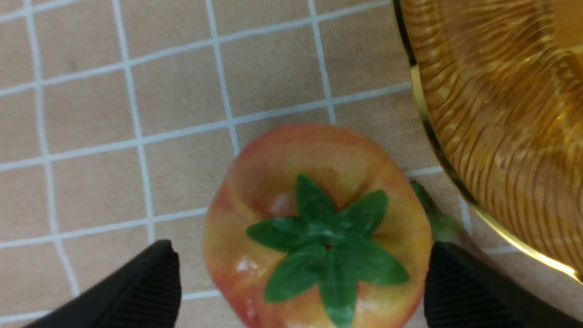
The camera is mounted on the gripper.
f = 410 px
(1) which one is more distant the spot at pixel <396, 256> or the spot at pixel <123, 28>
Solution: the spot at pixel <123, 28>
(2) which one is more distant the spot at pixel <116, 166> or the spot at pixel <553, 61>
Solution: the spot at pixel <116, 166>
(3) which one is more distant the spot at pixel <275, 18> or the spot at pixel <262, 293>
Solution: the spot at pixel <275, 18>
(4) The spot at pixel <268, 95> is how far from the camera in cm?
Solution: approx. 20.4cm
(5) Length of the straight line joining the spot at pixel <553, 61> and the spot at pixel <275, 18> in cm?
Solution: approx. 12.9cm
